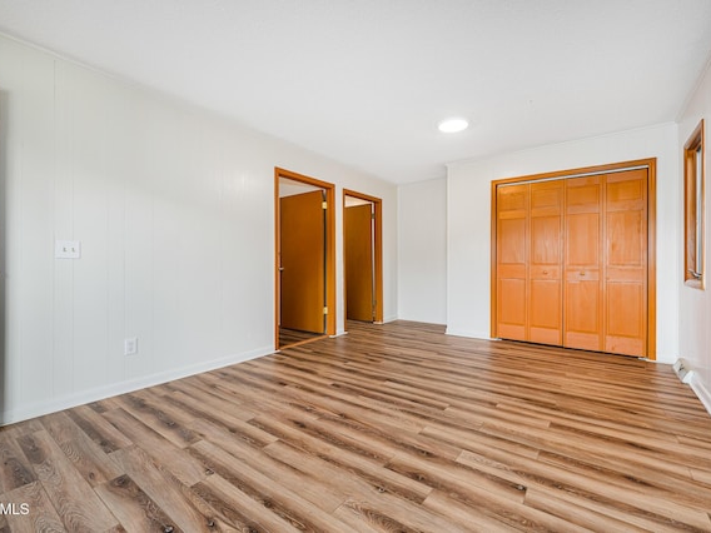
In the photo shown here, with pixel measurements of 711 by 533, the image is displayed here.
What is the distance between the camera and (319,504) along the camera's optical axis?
1.39 metres

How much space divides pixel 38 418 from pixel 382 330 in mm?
3732

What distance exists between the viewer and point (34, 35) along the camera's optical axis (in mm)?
2109

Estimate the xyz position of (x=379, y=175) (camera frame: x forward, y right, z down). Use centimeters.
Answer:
(537, 41, -149)

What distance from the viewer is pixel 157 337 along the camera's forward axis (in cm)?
282

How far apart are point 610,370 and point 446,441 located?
2.20 m

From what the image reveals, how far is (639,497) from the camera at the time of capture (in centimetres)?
138

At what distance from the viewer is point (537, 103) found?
9.27 ft

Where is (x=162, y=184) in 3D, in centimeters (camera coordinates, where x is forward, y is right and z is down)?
(285, -164, -70)

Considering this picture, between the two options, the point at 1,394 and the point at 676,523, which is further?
the point at 1,394

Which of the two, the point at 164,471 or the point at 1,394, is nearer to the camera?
the point at 164,471

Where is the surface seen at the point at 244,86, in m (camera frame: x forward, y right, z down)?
(2.65, -0.88, -1.43)

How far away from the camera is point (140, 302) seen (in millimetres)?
2717

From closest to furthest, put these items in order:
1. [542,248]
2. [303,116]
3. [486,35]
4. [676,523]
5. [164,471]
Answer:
[676,523], [164,471], [486,35], [303,116], [542,248]

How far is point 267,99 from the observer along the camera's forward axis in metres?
2.84

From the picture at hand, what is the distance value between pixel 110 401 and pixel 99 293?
80 cm

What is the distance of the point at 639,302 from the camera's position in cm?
340

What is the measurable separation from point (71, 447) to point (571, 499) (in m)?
2.54

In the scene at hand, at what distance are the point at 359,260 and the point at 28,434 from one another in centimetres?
447

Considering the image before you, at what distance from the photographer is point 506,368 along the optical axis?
123 inches

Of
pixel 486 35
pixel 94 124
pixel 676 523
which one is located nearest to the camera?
pixel 676 523

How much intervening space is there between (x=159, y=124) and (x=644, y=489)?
3940 mm

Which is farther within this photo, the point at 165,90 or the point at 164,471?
the point at 165,90
